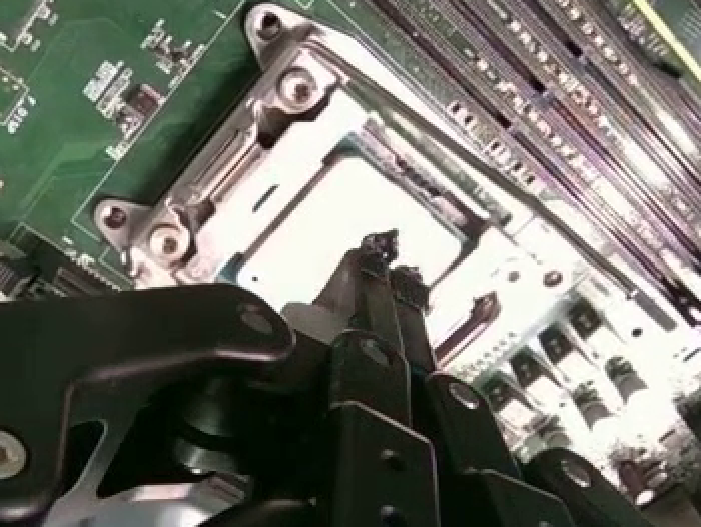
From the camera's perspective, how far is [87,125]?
175 millimetres

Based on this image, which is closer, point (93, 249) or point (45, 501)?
point (45, 501)

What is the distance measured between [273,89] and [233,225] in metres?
0.032

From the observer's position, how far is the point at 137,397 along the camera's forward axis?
0.309 feet

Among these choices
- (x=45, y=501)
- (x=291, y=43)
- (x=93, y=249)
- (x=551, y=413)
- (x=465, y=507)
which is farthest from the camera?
(x=551, y=413)

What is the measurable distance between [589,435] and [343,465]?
0.538ft

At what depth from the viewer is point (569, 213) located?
197mm

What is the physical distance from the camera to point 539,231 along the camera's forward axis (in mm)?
198

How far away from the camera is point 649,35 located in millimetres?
176

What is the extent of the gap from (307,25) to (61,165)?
63mm

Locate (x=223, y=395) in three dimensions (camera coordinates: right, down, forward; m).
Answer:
(-0.017, 0.018, 0.106)

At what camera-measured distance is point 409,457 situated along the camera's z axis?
0.093m

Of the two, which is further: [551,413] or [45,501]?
[551,413]

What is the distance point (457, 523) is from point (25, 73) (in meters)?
0.131

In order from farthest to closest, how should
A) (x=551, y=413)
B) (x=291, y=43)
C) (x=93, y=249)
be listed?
1. (x=551, y=413)
2. (x=93, y=249)
3. (x=291, y=43)

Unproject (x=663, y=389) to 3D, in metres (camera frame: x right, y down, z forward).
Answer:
(0.090, 0.036, 0.229)

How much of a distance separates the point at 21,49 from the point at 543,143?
11.5 centimetres

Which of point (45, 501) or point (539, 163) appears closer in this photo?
point (45, 501)

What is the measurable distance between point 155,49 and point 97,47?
0.039ft

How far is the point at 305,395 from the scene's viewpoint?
112 mm

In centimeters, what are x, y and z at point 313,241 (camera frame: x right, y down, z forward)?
(-0.9, -0.5, 18.5)

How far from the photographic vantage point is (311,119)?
0.173 meters

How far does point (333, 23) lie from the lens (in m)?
0.171
